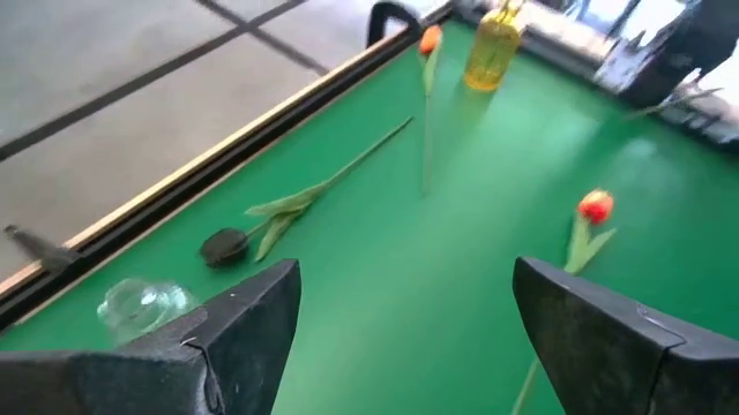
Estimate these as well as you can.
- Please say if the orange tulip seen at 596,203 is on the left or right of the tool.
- Pretty sure it's right.
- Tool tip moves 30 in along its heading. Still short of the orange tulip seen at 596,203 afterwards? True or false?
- false
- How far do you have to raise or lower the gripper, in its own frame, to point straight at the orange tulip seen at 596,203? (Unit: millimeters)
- It's 89 mm down in the gripper's frame.
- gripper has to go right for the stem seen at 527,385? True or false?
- true
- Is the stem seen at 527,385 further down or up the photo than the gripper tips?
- The stem seen at 527,385 is further down in the photo.
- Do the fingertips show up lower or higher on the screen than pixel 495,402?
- The fingertips are higher in the image.
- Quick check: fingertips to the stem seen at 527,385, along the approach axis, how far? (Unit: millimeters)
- Around 180 mm forward.
